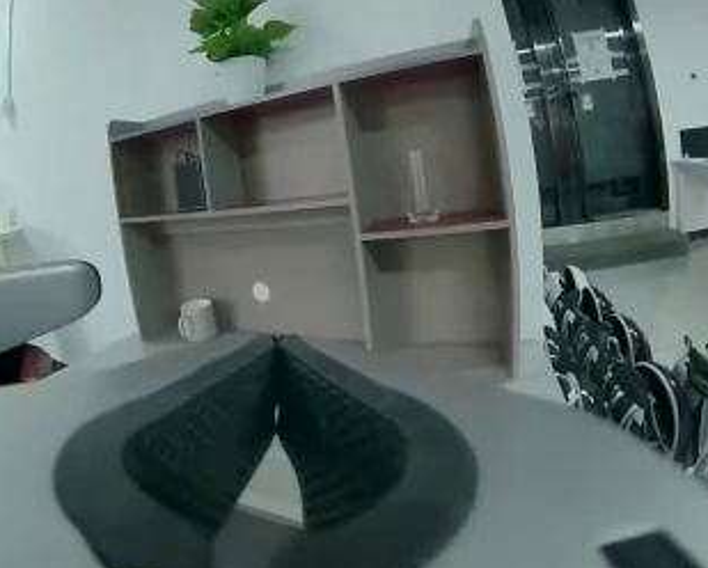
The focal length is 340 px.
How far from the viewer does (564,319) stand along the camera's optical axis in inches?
58.24

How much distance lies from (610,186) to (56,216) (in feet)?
13.025

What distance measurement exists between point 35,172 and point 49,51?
1.693 ft

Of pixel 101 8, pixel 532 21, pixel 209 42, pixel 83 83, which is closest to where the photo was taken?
pixel 209 42

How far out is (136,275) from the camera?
0.805 metres

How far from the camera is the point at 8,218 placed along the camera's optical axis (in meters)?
1.151

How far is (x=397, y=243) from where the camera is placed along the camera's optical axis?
0.710 metres

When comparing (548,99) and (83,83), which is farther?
(548,99)

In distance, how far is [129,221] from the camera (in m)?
0.725

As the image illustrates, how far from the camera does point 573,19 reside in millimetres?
2342

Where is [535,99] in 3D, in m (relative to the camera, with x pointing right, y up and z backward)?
(1.704, 1.527, -2.712)

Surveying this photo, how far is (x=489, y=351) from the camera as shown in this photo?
2.292 feet

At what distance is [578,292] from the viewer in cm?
155.1

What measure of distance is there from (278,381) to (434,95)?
2.093 ft

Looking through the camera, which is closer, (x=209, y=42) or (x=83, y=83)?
(x=209, y=42)

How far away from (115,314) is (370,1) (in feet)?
4.035

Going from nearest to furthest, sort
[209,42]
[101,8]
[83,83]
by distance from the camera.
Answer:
[209,42] < [101,8] < [83,83]

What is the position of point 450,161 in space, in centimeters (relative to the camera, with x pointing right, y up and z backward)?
(19.0, 22.4, -63.2)

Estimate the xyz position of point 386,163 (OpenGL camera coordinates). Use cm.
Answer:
(6.9, 23.3, -66.2)

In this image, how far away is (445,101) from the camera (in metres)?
0.591

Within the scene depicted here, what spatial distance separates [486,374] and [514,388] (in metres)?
0.061

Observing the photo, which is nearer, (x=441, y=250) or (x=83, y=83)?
(x=441, y=250)

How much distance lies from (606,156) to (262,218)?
330.9cm
